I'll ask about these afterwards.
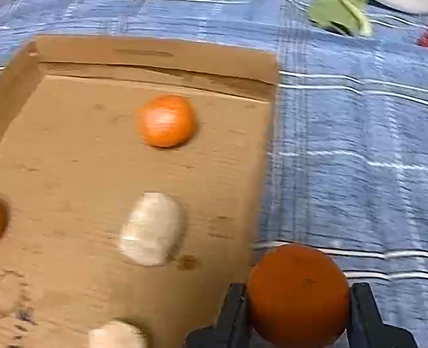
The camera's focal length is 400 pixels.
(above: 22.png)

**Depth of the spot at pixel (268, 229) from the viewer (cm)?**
22.2 cm

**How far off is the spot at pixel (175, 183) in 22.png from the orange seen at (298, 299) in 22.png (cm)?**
15.0 cm

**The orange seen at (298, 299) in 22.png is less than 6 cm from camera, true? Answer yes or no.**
no

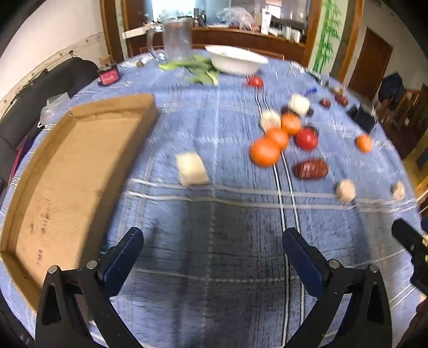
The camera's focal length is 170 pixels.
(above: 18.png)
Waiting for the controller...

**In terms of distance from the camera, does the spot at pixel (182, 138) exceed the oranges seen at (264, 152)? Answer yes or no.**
yes

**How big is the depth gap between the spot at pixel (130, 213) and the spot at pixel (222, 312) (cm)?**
4.4 cm

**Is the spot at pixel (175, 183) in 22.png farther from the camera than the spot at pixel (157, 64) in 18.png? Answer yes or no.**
no

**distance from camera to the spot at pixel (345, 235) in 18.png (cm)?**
13.1 cm

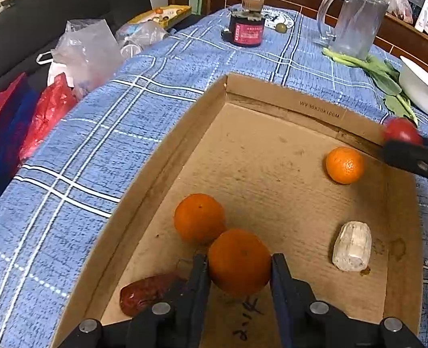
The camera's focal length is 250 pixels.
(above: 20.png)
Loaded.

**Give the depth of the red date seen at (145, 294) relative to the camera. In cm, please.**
12.5 cm

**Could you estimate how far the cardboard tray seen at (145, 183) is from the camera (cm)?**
16.6 cm

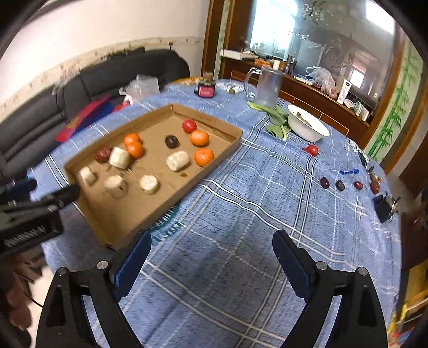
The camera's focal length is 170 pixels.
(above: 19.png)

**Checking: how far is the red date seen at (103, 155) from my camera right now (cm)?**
25.2 cm

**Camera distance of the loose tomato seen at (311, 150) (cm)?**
35.3 cm

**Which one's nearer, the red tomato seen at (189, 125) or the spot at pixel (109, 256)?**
the spot at pixel (109, 256)

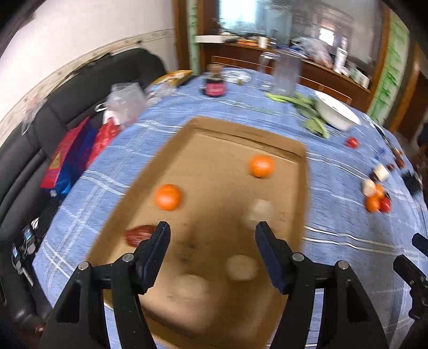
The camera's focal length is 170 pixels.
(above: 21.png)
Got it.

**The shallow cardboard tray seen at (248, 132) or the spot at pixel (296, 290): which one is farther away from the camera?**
the shallow cardboard tray seen at (248, 132)

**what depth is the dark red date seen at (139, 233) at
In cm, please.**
16.4 cm

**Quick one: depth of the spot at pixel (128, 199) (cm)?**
18.6 cm

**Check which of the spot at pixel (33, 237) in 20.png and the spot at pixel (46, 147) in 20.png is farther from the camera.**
the spot at pixel (46, 147) in 20.png

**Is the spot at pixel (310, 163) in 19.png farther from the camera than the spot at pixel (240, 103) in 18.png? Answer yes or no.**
yes

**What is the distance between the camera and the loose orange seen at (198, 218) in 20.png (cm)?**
15.2 cm

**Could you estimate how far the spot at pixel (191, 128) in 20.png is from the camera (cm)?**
21.0 cm

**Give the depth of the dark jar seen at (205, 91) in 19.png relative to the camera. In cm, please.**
48.5 cm

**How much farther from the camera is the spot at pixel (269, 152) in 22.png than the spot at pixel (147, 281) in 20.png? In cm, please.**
11.6 cm

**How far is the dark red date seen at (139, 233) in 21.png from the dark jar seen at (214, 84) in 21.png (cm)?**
38.4 cm

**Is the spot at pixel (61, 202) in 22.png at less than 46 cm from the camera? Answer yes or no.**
yes

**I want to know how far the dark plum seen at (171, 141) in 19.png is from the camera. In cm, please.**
29.6 cm

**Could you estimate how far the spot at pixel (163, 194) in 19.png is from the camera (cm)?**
24.0 cm

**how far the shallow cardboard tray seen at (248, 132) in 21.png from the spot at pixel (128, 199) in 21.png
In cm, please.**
20.8 cm

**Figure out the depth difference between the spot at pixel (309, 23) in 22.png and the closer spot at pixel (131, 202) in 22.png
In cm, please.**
12.4 cm

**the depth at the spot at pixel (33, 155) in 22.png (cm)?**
26.3 cm

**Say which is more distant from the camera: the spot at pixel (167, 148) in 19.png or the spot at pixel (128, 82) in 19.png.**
the spot at pixel (128, 82) in 19.png

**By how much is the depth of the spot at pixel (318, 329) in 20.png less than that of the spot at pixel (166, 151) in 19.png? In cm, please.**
24.0 cm

